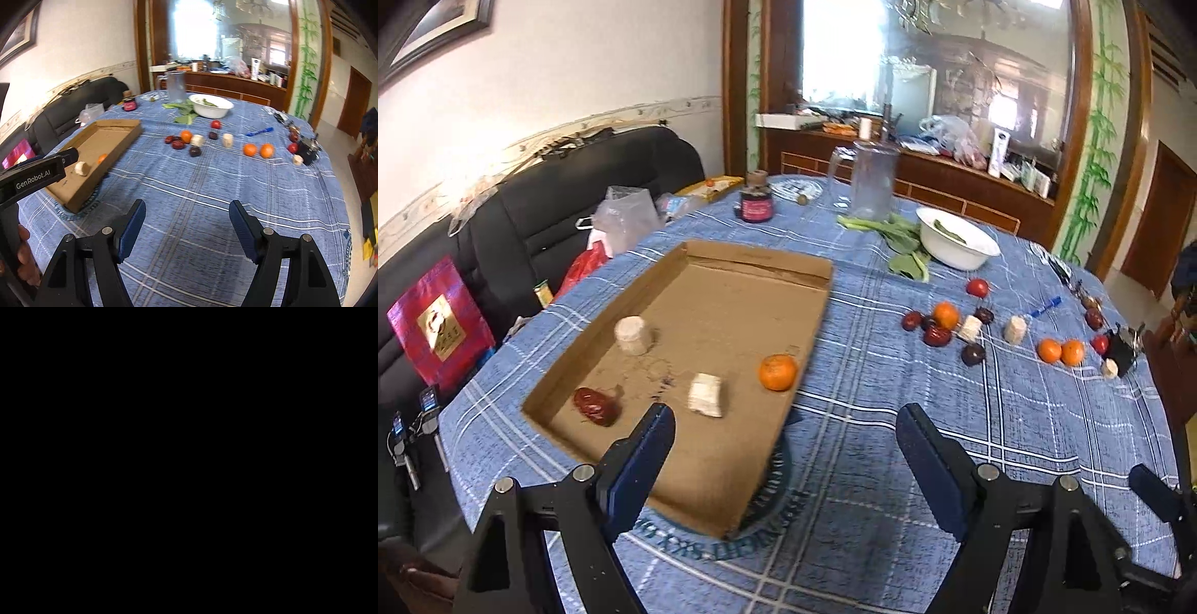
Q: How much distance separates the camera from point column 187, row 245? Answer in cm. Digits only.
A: 17.9
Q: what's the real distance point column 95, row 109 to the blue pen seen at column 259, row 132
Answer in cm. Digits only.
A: 102.0
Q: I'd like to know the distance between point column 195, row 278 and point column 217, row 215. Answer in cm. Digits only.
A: 10.5
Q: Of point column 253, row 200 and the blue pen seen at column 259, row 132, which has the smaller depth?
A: point column 253, row 200
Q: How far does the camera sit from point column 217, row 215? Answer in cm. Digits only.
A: 21.5
